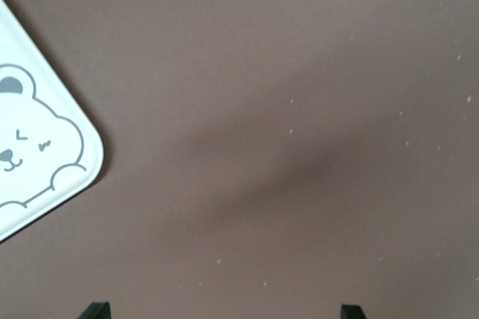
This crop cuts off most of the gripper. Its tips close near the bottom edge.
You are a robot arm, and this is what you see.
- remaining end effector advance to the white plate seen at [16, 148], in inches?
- 6 in
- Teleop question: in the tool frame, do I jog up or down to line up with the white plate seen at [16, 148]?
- up
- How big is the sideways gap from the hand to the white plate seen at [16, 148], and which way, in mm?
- 176 mm left
